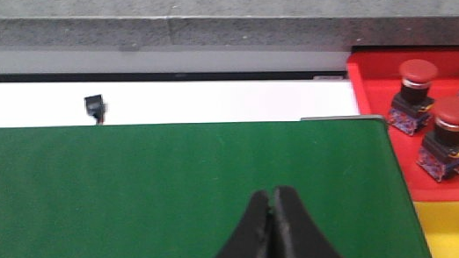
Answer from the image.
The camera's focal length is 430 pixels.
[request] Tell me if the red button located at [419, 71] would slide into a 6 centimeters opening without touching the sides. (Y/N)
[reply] Y
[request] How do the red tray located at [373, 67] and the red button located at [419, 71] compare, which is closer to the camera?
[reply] The red button
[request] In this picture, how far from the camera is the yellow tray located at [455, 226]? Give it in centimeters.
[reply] 37.2 centimeters
